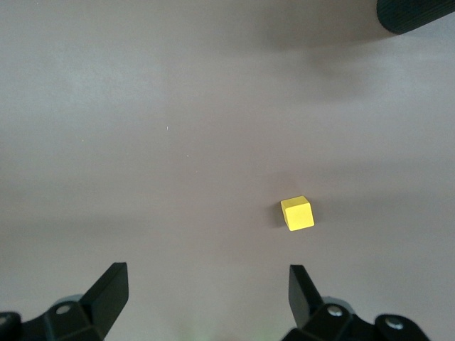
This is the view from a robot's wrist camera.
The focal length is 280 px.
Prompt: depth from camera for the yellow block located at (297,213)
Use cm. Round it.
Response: about 53 cm

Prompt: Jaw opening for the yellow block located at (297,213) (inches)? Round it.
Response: about 2 in

